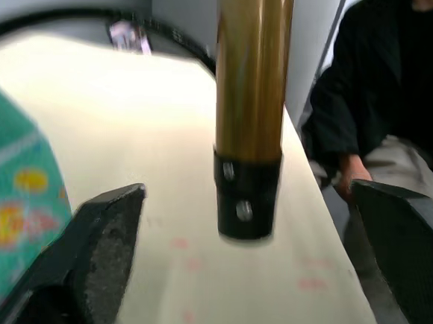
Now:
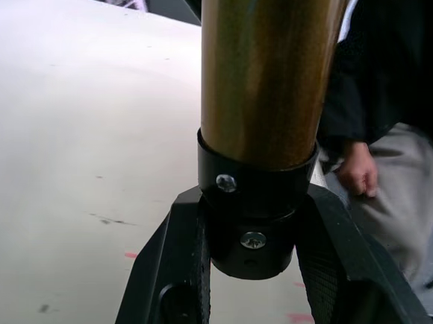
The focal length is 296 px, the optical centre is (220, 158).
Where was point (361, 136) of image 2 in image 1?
[355, 149]
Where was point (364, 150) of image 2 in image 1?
[358, 162]
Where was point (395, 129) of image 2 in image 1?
[385, 141]
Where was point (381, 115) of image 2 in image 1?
[372, 129]
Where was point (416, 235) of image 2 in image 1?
hidden
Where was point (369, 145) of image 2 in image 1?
[363, 157]
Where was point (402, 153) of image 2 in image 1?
[394, 163]
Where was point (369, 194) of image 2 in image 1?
hidden
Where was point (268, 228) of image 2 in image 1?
on the gripper
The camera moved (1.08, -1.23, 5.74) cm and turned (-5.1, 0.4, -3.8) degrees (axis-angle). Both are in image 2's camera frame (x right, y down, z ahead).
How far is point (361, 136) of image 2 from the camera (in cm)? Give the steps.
In image 1: (355, 149)
Lens distortion: small
Corrected for the turn = (355, 149) rotated by (5.1, -0.4, 3.8) degrees = (354, 132)
Disparity in x = 354 − 361 = -7 px, too small to triangulate
Depth by eye ≈ 64.6 cm
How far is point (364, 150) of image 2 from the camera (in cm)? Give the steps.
In image 1: (358, 162)
Lens distortion: small
Corrected for the turn = (358, 162) rotated by (5.1, -0.4, 3.8) degrees = (356, 145)
Disparity in x = 356 − 364 = -8 px, too small to triangulate
Depth by eye ≈ 63.5 cm
